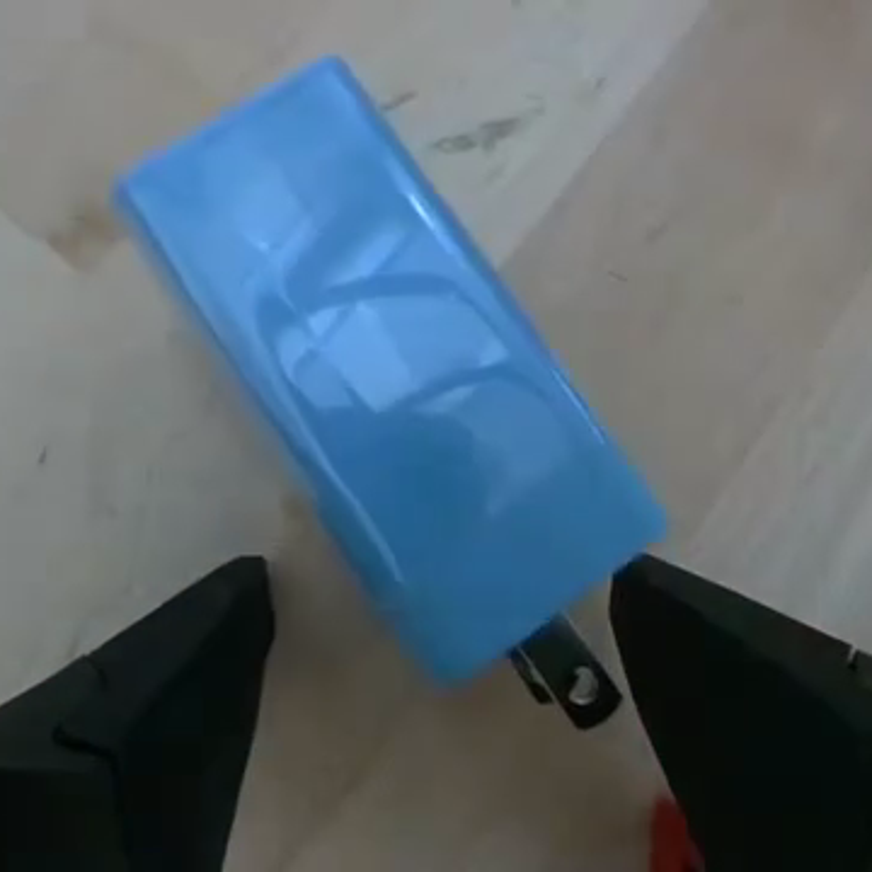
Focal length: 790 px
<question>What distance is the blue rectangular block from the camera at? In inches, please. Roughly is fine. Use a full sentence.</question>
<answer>From the look of it, the blue rectangular block is 3 inches from the camera.</answer>
